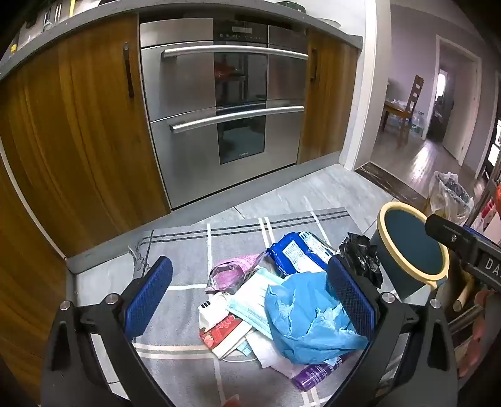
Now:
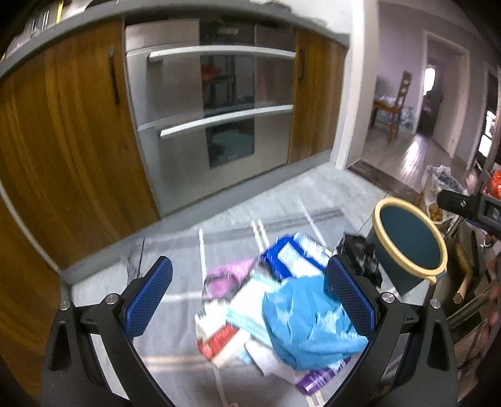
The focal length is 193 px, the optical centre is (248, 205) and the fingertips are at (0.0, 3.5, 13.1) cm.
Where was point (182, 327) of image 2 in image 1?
[186, 317]
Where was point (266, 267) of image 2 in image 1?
[271, 262]
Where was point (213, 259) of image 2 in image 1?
[219, 252]
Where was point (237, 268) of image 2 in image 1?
[243, 261]
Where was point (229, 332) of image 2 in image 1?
[231, 323]
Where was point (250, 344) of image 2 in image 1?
[251, 336]
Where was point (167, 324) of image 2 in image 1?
[171, 313]
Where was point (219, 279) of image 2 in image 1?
[224, 271]
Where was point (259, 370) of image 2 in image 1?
[258, 362]
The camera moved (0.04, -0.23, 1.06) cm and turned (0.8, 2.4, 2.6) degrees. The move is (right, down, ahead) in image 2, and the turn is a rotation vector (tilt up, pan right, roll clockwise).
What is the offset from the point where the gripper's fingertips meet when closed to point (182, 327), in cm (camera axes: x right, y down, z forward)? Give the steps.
In image 1: (186, 317)
Lens distortion: too large to triangulate
Depth ≈ 24.7 cm
Right of the camera ≈ -10.4 cm
Down from the camera ≈ 19.3 cm
Offset = (right, down, depth) - fingertips = (-10.4, 19.3, 24.7) - (0.0, 3.5, 13.1) = (-10.4, 15.8, 11.6) cm
Between the fingers? no
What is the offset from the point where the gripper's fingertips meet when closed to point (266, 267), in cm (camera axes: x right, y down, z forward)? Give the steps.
In image 1: (271, 262)
Lens distortion: small
With the camera's turn undone = (271, 262) rotated by (-0.8, -2.4, -2.6) degrees = (266, 264)
Parallax in y = 264 - 267 = -3 px, too small to triangulate
Depth ≈ 34.0 cm
Right of the camera ≈ 3.4 cm
Down from the camera ≈ 11.3 cm
Offset = (right, down, depth) - fingertips = (3.4, 11.3, 34.0) - (0.0, 3.5, 13.1) = (3.4, 7.8, 20.9) cm
Between the fingers? no
